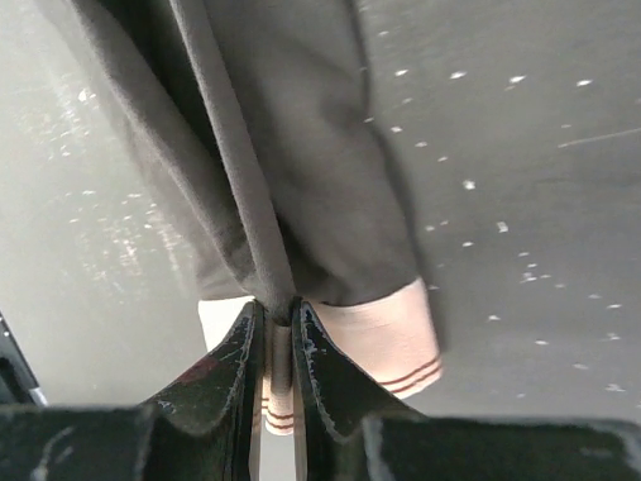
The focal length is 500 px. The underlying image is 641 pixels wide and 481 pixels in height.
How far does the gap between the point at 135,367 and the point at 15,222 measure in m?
0.094

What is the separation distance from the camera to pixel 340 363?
95 mm

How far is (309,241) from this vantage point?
155 millimetres

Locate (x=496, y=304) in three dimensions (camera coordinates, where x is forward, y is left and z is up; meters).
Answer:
(0.157, -0.055, -0.020)

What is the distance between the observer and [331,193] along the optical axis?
15.1 centimetres

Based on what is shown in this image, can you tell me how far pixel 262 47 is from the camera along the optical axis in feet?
0.467

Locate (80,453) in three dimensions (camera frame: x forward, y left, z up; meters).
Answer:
(0.031, 0.015, -0.014)

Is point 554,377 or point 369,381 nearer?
point 369,381

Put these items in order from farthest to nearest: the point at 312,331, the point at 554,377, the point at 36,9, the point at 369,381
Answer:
the point at 36,9, the point at 554,377, the point at 312,331, the point at 369,381

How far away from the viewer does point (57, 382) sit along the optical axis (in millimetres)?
283

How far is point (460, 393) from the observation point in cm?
17.6

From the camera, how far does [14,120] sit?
0.209 meters

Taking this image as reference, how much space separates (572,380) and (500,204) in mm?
62

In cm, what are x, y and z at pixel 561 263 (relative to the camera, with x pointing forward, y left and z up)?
(14.5, -6.9, -0.7)

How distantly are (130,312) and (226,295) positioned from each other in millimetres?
64

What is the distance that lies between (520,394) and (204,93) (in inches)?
5.49

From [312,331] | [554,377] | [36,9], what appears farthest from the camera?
[36,9]

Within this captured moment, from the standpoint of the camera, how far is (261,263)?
0.143m

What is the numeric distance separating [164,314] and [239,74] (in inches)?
4.76

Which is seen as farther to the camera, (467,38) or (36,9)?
(36,9)

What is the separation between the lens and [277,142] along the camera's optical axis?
0.487ft

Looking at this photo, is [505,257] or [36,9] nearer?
[505,257]

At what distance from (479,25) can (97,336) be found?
0.727 feet
